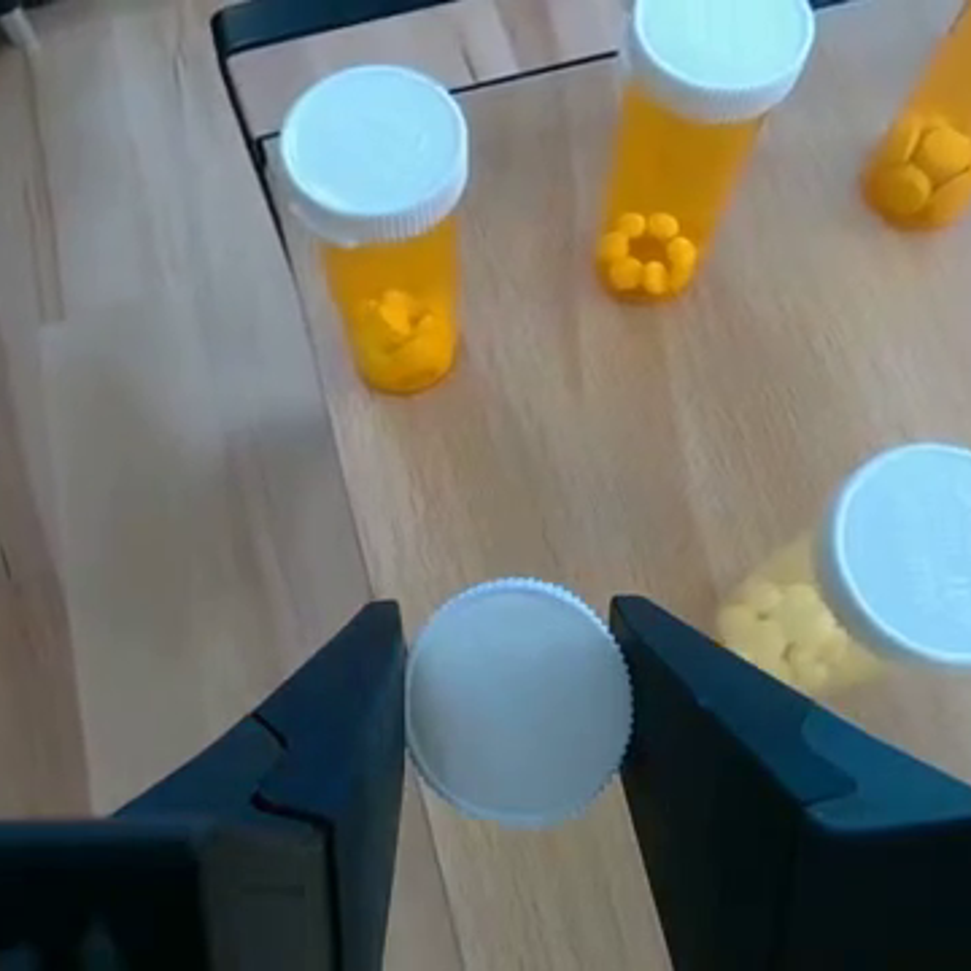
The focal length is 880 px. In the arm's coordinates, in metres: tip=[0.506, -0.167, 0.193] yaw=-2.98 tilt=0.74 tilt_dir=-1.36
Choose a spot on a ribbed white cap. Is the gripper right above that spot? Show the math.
Ribbed white cap: pixel (519, 694)
Going straight down, the gripper lands at: (515, 636)
Offset right in the picture ≈ 0.000 m
Offset up in the picture ≈ -0.009 m
Picture right, in the arm's axes = (cos(yaw), sin(yaw)) = (cos(-2.98), sin(-2.98)) = (-0.987, -0.161)
Picture up, in the arm's axes = (-sin(yaw), cos(yaw)) = (0.161, -0.987)
Move = offset right * picture right + offset up * picture up = 0.000 * (-0.987, -0.161) + (-0.009) * (0.161, -0.987) = (-0.001, 0.009) m
New position = tip + move = (0.506, -0.167) + (-0.001, 0.009) = (0.505, -0.158) m
Length of the move = sqrt((-0.001)^2 + 0.009^2) = 0.009 m
Lined up (within 0.02 m)? 0.009 < 0.02, so yes
